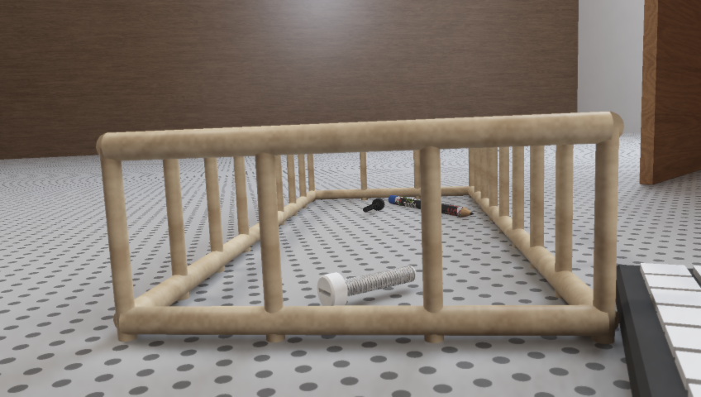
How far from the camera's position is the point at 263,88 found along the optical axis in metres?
3.26

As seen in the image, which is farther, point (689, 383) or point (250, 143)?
point (250, 143)

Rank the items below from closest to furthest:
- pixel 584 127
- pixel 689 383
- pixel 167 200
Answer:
1. pixel 689 383
2. pixel 584 127
3. pixel 167 200

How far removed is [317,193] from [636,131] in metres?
3.15

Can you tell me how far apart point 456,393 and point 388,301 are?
8.7 cm

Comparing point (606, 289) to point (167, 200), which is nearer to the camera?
point (606, 289)

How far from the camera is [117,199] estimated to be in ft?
0.66

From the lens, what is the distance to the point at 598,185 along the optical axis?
181 millimetres

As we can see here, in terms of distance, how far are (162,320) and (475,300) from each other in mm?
132

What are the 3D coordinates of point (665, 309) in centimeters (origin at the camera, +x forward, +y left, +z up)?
(16.8, -10.0, -3.5)

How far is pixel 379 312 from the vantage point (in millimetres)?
193

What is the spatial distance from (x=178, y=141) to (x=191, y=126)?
316.7 cm

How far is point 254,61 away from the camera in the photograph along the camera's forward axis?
127.36 inches

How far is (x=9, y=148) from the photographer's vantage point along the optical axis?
9.874 feet

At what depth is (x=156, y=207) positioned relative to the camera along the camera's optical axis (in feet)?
2.00

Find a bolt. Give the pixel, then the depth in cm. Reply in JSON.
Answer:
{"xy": [341, 288], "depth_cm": 22.9}

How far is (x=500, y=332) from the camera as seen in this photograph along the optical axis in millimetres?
188

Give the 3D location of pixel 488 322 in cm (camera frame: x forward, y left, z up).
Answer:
(18.7, -4.9, -4.4)
